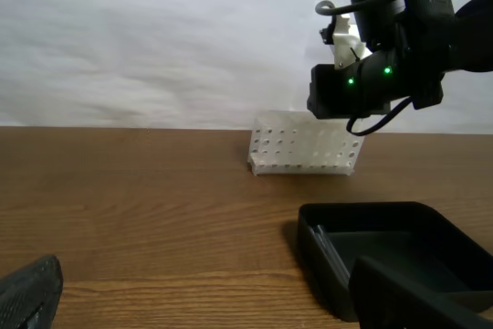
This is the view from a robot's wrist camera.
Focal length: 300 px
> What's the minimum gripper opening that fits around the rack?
about 4.0 inches
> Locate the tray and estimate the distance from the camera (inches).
[366, 212], 14.5 inches
